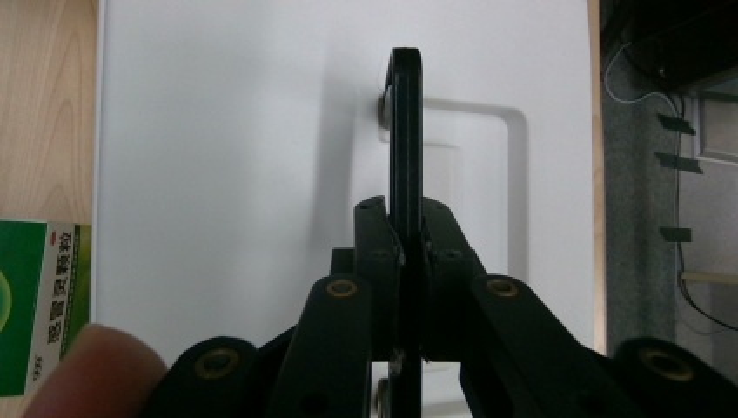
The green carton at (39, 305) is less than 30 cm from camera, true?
Yes
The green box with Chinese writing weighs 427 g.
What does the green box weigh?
427 g
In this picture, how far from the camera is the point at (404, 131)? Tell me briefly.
Around 9.0 cm.
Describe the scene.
A black gripper is closed around a thin, dark upright object above a large white surface with a recessed outline. A green and white box with Chinese writing sits at the left on a wood-look surface, near a fingertip. On the right are a grey floor area and some cables.
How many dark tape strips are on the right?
Three
